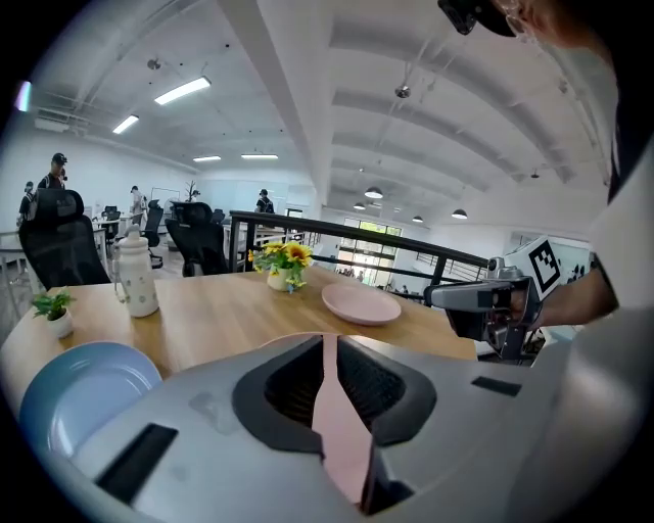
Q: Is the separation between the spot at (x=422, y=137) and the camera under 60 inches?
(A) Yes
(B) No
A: B
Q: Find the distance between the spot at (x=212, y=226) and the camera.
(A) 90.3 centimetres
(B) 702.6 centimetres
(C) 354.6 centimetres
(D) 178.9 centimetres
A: A
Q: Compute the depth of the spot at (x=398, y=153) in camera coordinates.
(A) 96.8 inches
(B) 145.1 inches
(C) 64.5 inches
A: B
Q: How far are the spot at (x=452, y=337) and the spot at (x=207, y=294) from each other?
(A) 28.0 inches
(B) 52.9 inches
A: A
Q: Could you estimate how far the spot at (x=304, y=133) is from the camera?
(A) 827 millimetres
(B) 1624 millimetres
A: B
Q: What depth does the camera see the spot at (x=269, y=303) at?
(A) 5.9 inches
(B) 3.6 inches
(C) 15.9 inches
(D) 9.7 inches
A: C
